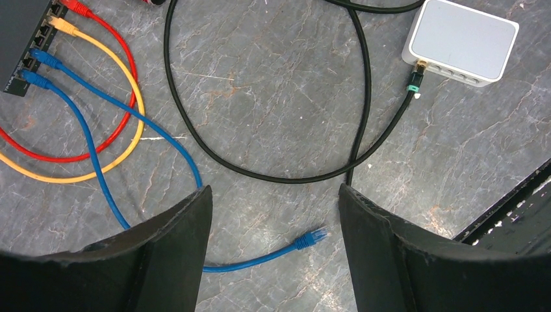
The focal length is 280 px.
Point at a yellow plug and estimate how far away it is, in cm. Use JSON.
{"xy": [62, 25], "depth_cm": 33.0}
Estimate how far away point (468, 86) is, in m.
0.322
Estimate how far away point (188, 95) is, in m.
0.338
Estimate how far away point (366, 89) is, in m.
0.325
